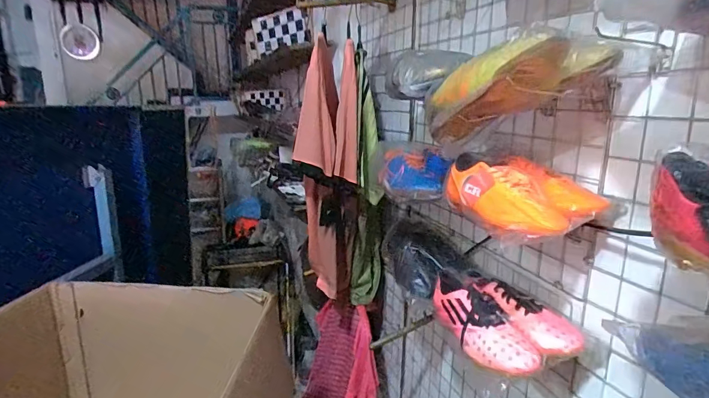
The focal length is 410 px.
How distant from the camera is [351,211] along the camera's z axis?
1.156m

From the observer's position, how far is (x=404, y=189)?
0.871 meters

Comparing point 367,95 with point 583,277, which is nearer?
point 583,277

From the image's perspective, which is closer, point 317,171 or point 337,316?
point 317,171

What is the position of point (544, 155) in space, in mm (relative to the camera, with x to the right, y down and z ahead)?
(338, -77, 728)

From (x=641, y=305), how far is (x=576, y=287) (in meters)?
0.112

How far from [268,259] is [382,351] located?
1.178 metres

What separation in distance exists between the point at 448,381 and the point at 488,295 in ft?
1.683

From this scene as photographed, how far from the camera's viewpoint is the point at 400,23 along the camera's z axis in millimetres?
1207

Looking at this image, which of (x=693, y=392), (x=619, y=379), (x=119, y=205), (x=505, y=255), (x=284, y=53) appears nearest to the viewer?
(x=693, y=392)

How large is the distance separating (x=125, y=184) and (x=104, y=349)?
0.525 meters

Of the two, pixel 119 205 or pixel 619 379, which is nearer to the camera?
pixel 619 379

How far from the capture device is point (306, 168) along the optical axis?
106.9cm

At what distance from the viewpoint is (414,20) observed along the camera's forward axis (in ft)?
3.679

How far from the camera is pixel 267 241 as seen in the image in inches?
91.53

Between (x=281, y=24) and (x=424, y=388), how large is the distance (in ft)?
5.298

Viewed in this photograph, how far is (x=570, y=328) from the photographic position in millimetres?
620

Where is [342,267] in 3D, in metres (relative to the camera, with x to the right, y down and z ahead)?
(-0.036, 0.202, 1.215)

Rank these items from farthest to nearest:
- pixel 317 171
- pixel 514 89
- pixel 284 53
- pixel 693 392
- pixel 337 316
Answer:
1. pixel 284 53
2. pixel 337 316
3. pixel 317 171
4. pixel 514 89
5. pixel 693 392

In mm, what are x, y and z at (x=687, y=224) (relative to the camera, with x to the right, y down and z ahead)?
(281, 22, 346)

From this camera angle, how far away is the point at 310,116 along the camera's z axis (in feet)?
3.265

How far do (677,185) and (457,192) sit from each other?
1.186 ft

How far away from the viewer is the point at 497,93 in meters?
0.569
